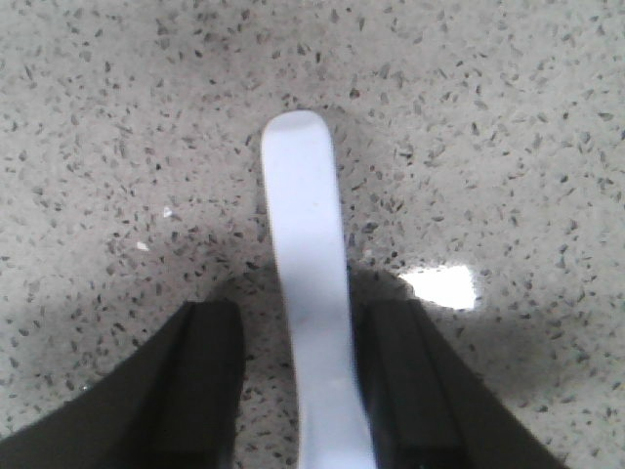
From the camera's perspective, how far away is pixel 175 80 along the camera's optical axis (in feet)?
0.425

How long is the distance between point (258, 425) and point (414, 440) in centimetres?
7.6

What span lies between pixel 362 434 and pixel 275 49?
98 mm

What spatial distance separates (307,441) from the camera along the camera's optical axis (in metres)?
0.112

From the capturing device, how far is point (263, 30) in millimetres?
129

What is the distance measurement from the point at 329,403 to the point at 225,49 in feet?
0.306

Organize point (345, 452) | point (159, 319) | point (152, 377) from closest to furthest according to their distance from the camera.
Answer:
point (152, 377), point (345, 452), point (159, 319)

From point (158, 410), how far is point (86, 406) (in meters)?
0.010

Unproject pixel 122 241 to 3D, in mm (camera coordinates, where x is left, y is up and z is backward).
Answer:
(49, -8, -132)

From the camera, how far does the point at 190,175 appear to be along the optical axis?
0.429ft

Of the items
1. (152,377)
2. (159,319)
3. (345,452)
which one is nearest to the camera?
(152,377)

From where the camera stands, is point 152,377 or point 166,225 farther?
point 166,225

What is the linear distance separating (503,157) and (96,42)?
0.112 meters

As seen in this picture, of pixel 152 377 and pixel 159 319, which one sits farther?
pixel 159 319

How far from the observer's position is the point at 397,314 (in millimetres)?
99

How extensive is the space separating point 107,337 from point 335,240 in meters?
0.069

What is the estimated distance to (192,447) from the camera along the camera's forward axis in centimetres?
7.0

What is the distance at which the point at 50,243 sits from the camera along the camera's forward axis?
0.132 m

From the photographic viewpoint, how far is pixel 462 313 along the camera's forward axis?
130mm

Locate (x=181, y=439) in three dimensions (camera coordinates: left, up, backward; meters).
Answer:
(0.018, -0.033, -0.071)

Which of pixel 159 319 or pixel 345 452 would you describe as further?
pixel 159 319

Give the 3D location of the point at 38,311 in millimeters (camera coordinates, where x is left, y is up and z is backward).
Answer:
(72, -27, -133)

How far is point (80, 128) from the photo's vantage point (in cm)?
13.0
